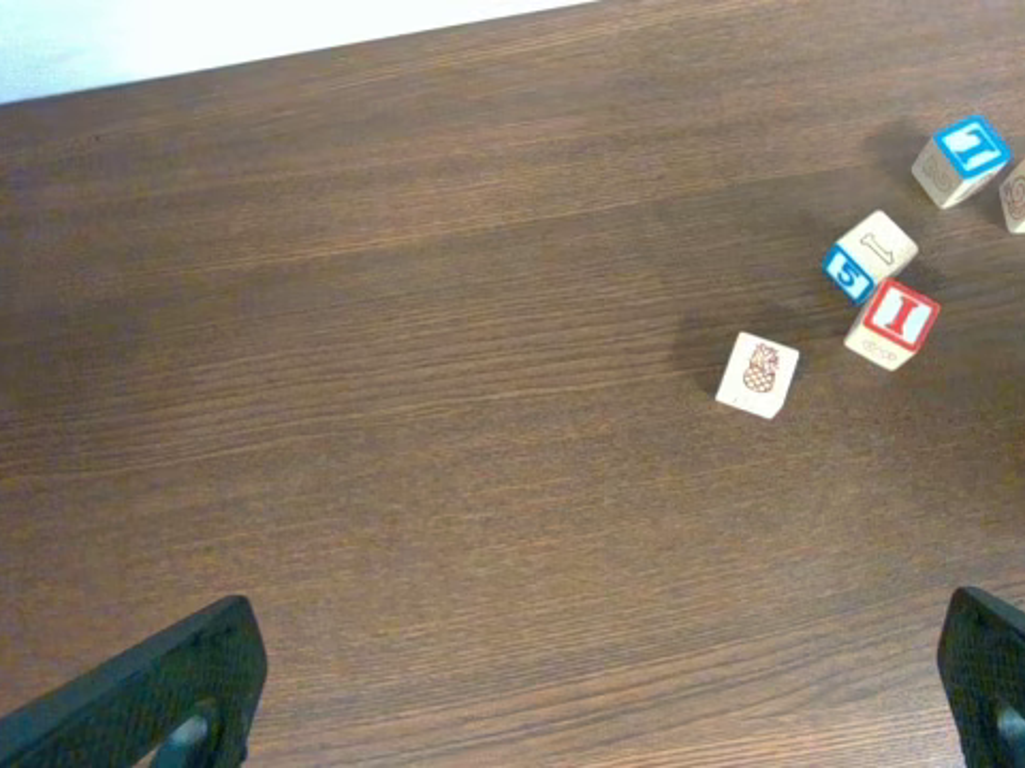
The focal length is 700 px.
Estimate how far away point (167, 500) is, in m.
0.36
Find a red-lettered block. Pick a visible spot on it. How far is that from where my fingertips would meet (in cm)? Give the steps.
Where the fingertips would meet: at (599, 630), depth ~ 9.5 cm
Red-lettered block: at (895, 321), depth ~ 33.9 cm
Forward = object depth - fingertip depth = 33.9 - 9.5 = 24.4 cm
Right of the fingertips ~ 14.3 cm
Down from the fingertips ~ -6.5 cm
Total distance = sqrt(forward**2 + right**2 + down**2) = sqrt(24.4**2 + 14.3**2 + (-6.5)**2) = 29.0 cm
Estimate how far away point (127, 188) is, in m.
0.42
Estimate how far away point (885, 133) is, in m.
0.40
